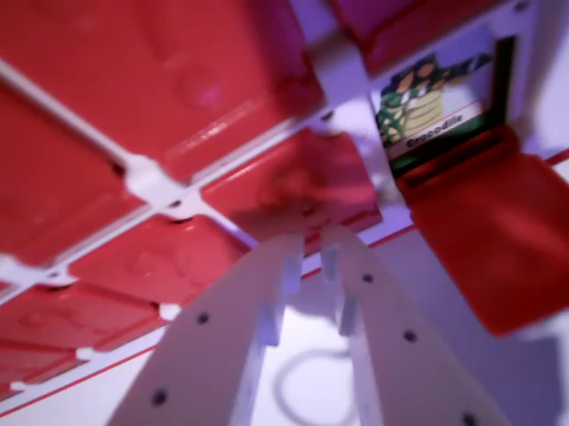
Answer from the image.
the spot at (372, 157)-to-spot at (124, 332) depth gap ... 23 mm
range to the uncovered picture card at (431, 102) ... 61 mm
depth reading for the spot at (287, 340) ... 102 mm
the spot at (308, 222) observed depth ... 65 mm
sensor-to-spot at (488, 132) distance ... 67 mm
